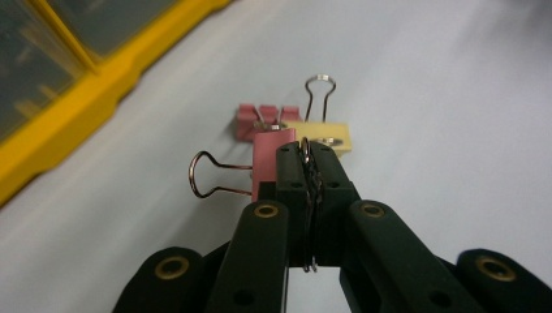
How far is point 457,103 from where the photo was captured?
0.22 metres

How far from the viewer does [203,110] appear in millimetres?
198

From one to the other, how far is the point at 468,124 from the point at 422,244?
0.19m

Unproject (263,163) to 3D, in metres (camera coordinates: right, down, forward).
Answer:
(-0.005, 0.003, 0.125)

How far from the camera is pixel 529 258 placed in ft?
0.58

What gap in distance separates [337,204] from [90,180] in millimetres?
161

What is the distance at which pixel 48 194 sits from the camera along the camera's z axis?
16.8 cm

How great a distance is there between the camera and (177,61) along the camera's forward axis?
21.1 centimetres

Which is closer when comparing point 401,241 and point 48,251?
point 401,241

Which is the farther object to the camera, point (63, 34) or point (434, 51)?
point (434, 51)

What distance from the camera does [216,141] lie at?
7.47 inches

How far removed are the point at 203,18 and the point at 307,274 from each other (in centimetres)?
20.6

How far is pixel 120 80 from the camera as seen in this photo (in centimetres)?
17.9

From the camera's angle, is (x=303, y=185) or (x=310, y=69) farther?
(x=310, y=69)

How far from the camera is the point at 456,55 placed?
236mm

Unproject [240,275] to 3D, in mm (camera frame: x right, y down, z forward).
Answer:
(-7, 23, 54)

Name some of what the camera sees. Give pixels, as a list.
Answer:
- held clip (271, 162)

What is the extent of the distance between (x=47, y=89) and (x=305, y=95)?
15.8 centimetres
